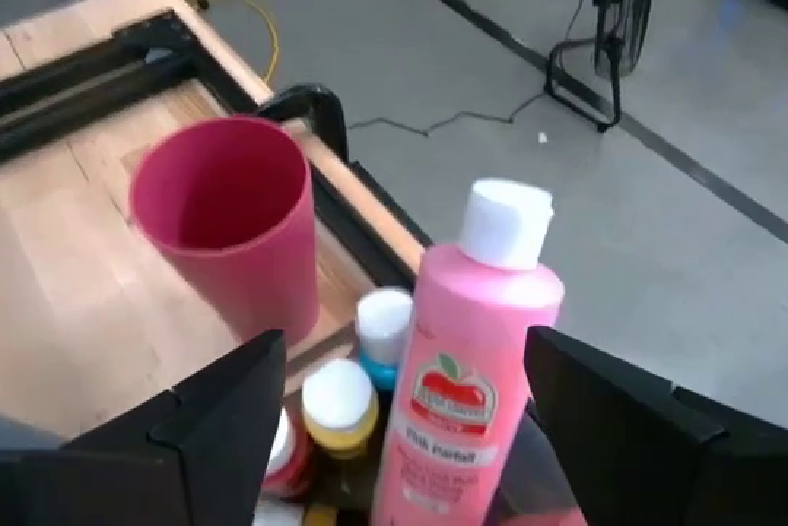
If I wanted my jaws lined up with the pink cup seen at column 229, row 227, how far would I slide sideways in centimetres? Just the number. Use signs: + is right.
-8.6
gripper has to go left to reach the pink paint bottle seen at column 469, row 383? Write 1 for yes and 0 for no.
0
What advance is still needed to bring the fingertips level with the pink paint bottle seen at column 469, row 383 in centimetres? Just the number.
3.7
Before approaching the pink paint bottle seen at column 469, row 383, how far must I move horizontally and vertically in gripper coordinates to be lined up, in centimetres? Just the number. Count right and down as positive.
[2.2, 3.7]
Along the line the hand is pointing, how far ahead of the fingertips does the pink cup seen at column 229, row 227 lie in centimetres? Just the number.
15.0
